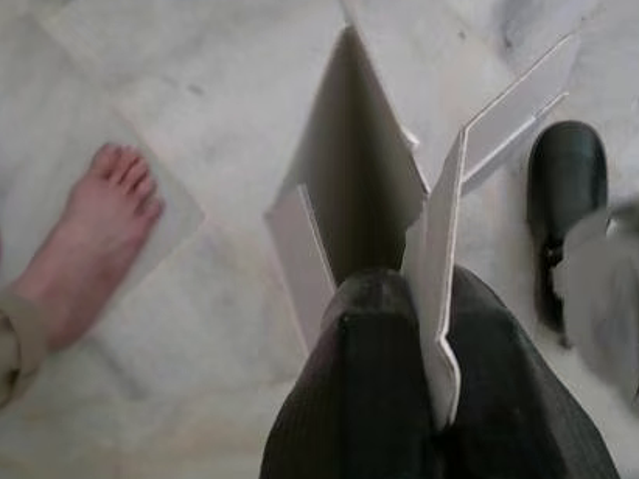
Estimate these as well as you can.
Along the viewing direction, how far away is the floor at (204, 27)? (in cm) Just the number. 68.3
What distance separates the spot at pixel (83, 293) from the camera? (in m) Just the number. 0.675
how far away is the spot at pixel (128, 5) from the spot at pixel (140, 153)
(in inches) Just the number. 6.4
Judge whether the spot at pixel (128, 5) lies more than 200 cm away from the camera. no
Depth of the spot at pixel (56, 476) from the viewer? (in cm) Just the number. 77.1
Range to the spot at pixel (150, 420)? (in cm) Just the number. 71.7
